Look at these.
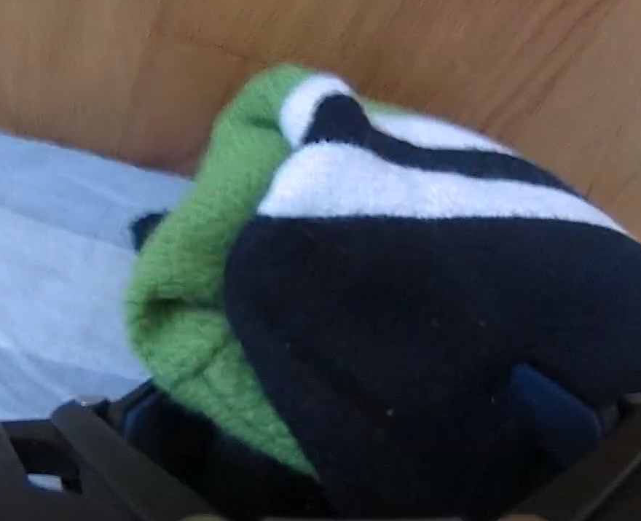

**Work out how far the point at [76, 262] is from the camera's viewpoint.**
~18.2 cm

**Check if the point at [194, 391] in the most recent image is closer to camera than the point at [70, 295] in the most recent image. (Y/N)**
Y

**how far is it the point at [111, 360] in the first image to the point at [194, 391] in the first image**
~6.4 cm

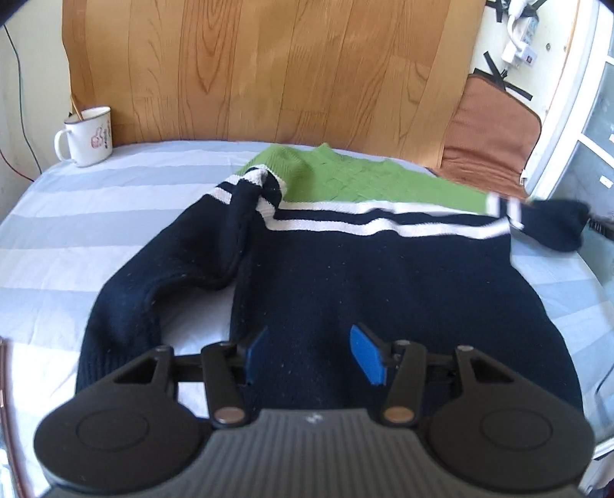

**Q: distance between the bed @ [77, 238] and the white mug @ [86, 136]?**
~24.6 cm

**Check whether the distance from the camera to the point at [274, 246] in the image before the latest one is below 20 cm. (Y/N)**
Y

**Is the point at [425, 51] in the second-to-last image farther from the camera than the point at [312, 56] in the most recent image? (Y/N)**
N

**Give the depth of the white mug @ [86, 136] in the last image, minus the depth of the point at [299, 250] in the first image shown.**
23.2 cm

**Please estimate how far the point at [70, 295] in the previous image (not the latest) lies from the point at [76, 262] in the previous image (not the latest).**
~1.6 cm

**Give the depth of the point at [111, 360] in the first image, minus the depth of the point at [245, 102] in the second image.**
-29.2 cm

